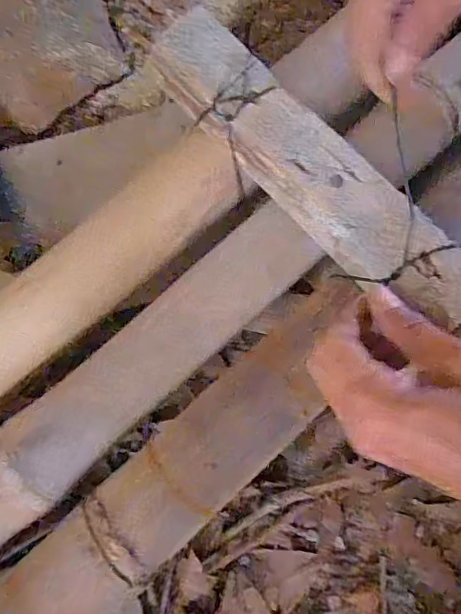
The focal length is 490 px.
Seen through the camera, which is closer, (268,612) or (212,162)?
(212,162)

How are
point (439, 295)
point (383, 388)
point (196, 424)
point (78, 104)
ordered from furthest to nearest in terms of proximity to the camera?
point (78, 104) → point (196, 424) → point (439, 295) → point (383, 388)

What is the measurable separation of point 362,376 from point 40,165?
0.376 meters

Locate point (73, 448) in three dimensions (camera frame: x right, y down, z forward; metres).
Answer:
(-0.101, 0.090, 0.328)

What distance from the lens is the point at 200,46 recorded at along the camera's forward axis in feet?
1.042

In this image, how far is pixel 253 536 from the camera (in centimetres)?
43.3

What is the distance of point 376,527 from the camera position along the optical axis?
1.423 feet

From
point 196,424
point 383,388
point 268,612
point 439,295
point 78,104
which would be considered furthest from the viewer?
point 78,104

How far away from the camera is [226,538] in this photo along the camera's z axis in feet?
1.409

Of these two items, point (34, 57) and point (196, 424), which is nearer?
point (196, 424)

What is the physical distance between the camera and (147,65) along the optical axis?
48.7cm

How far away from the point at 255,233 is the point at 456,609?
0.364 metres

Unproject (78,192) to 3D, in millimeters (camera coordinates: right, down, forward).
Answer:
(-142, -108, 460)

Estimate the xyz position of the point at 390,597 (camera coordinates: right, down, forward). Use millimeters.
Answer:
(138, 249, 432)

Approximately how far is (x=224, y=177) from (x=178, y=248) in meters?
0.061

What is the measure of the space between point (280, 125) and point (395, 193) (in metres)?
0.085

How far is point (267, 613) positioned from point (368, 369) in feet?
0.963

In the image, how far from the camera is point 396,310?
10.46 inches

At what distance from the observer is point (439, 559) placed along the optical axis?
1.404 ft

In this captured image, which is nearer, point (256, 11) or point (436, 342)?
point (436, 342)

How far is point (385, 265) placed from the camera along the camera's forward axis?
0.952 ft

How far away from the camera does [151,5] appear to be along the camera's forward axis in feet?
1.633

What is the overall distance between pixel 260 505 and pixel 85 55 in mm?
459
